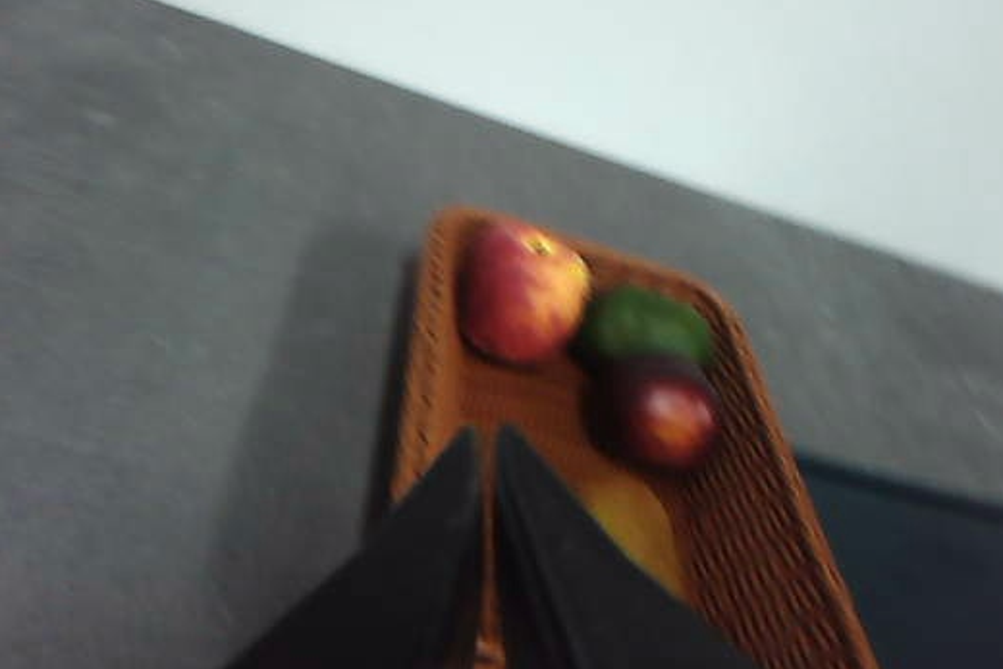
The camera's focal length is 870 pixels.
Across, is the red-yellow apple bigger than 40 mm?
yep
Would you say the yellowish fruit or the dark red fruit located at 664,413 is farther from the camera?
the dark red fruit
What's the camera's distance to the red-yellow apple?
450 mm
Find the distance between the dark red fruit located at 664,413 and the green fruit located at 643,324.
68 mm
